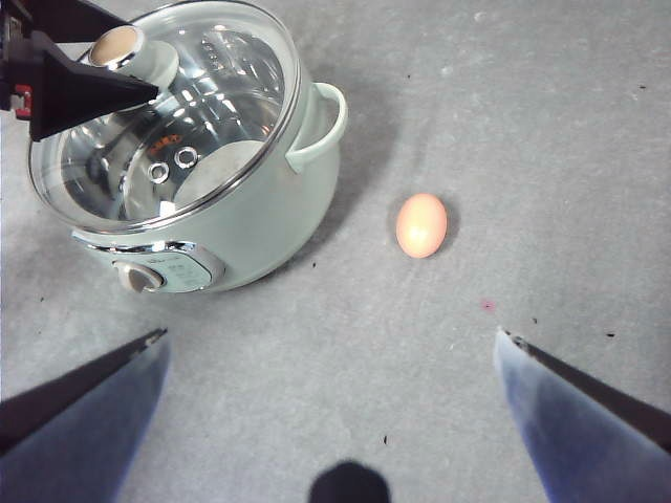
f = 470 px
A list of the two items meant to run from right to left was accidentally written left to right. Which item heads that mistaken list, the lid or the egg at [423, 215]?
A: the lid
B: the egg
A
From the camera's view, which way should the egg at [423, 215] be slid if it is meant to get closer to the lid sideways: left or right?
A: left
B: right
A
